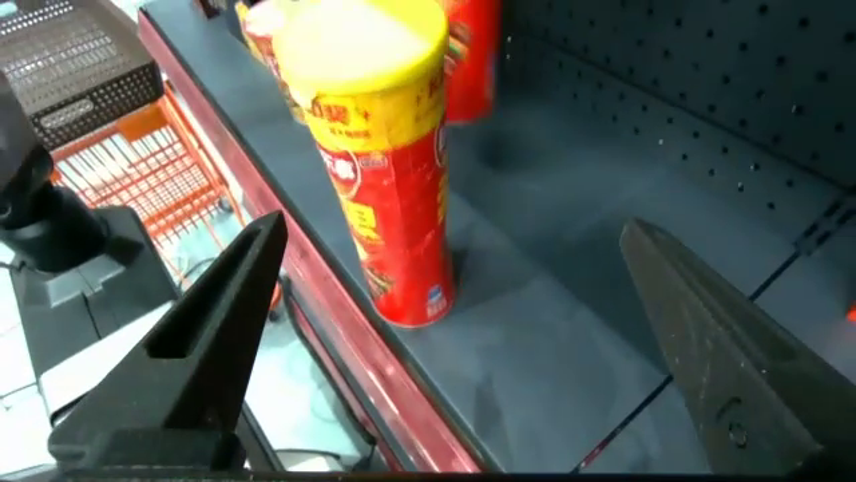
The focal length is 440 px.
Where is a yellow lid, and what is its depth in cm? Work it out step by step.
Pixel: (357, 46)
Edges: (278, 56), (447, 31)
Apparent size = √((447 - 278)² + (56 - 31)²) = 171 px
Physical size ≈ 6.7 cm
Depth = focal length × physical size / apparent size = 440 × 6.7 / 171 = 17.2 cm
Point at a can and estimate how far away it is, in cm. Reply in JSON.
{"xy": [364, 79], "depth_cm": 16.1}
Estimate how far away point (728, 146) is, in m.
0.359
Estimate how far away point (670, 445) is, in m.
0.281
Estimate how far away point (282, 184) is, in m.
0.422
